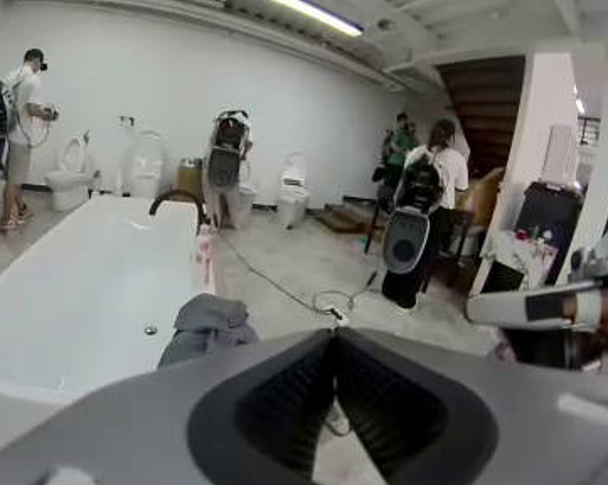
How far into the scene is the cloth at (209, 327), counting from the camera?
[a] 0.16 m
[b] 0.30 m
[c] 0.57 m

c

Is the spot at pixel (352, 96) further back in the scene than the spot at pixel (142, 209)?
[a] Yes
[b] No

a

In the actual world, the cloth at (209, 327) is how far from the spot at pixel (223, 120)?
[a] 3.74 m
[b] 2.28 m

b

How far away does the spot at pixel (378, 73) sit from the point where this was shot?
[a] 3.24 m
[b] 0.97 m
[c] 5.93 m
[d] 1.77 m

a

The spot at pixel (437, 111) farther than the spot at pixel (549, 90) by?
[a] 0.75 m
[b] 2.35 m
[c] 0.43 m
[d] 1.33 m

b

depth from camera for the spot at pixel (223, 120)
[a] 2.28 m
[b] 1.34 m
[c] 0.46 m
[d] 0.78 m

a

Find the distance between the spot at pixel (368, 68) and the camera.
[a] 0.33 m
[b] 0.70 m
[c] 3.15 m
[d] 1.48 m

c

